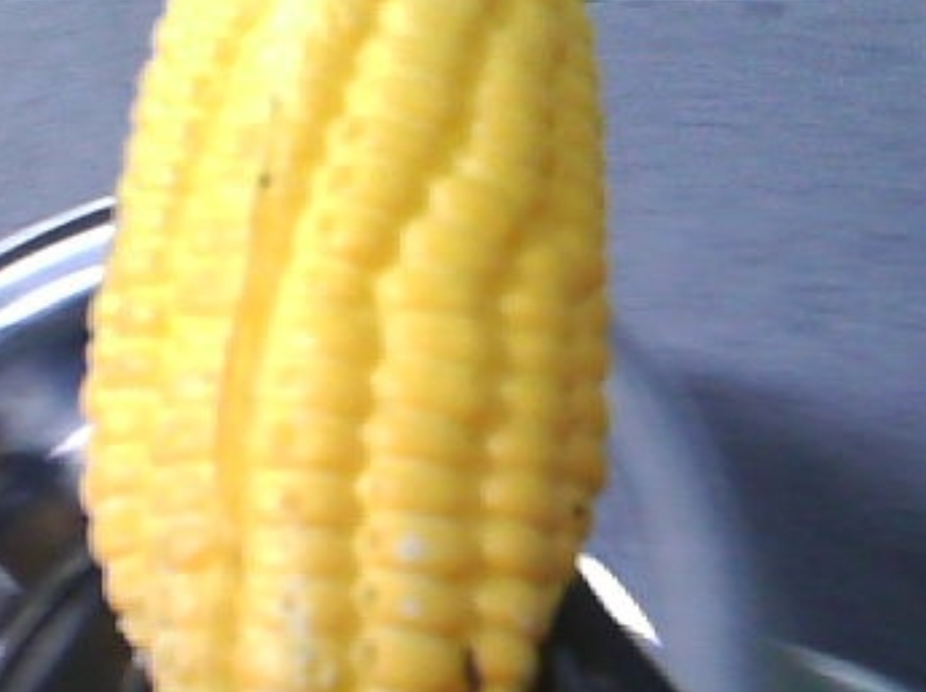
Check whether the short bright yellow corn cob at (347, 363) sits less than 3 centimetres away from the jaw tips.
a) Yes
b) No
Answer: b)
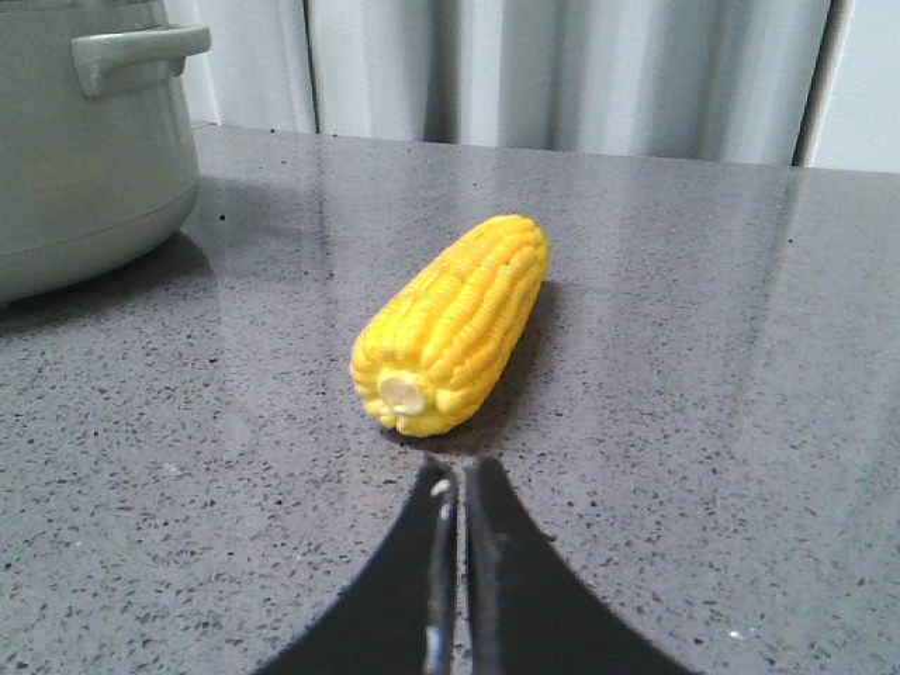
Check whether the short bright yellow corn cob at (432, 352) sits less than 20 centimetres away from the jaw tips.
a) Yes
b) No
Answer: a)
